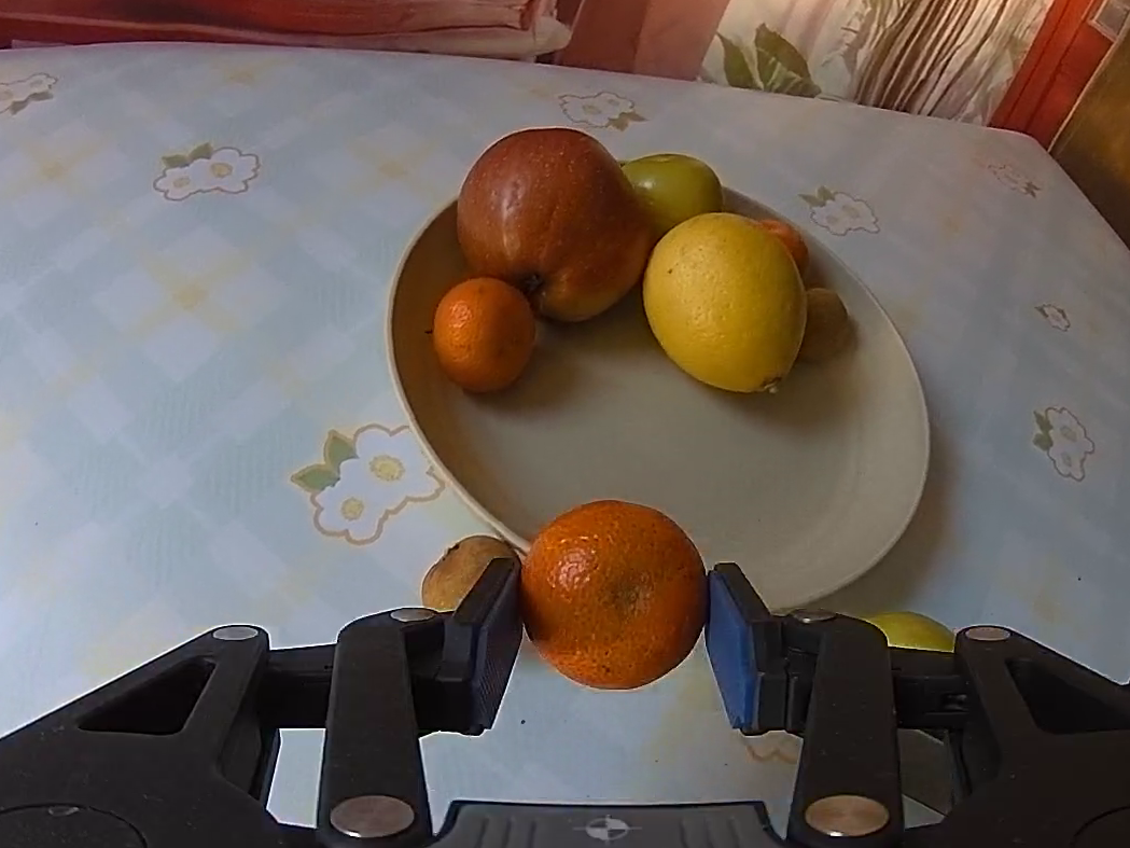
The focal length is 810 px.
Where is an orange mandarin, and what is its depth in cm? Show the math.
Pixel: (615, 593)
Opposite edges: (614, 500), (614, 690)
Apparent span = 690 - 500 = 190 px
Actual span: about 3.5 cm
Depth = focal length * actual span / apparent span = 810 * 3.5 / 190 = 14.9 cm
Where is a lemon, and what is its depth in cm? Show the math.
Pixel: (723, 302)
Opposite edges: (724, 214), (724, 389)
Apparent span = 389 - 214 = 175 px
Actual span: about 5.9 cm
Depth = focal length * actual span / apparent span = 810 * 5.9 / 175 = 27.3 cm
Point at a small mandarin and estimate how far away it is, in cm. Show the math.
Pixel: (483, 334)
Opposite edges: (451, 381), (514, 287)
Apparent span = sqrt((514 - 451)^2 + (381 - 287)^2) = 113 px
Actual span: about 3.5 cm
Depth = focal length * actual span / apparent span = 810 * 3.5 / 113 = 25.1 cm
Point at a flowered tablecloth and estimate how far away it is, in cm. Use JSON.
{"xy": [33, 350], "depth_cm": 22.7}
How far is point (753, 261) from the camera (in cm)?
26.1
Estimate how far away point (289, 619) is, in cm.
20.5
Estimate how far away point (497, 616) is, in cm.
12.3
